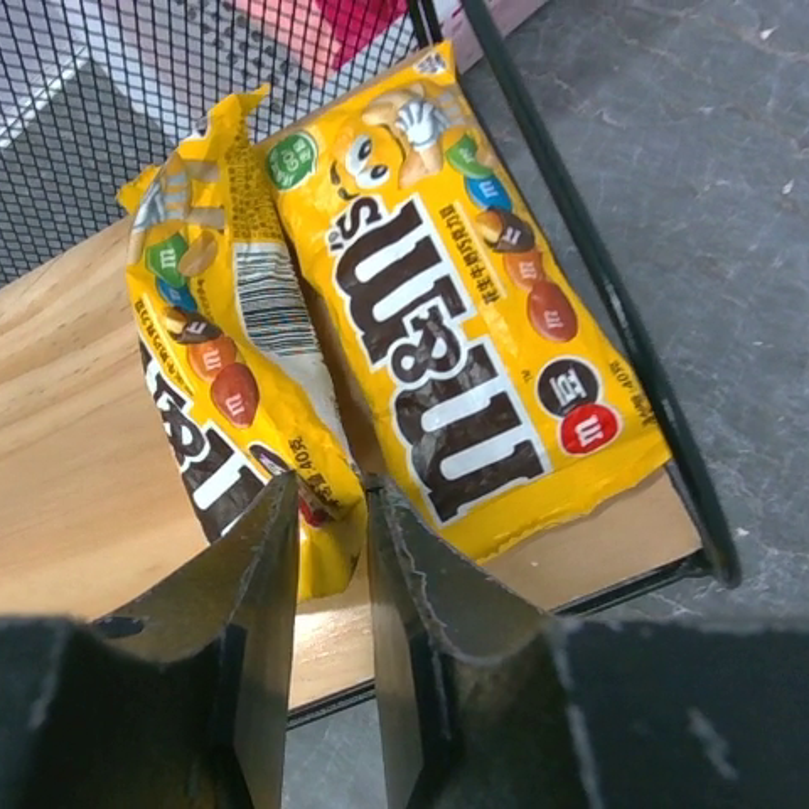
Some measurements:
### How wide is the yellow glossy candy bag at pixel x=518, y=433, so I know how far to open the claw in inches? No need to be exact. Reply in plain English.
Looks like 2 in.

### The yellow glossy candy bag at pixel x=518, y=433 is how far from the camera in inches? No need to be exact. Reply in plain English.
Roughly 6 in.

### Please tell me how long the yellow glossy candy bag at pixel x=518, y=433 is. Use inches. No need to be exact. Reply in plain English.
I'd put the yellow glossy candy bag at pixel x=518, y=433 at 5 in.

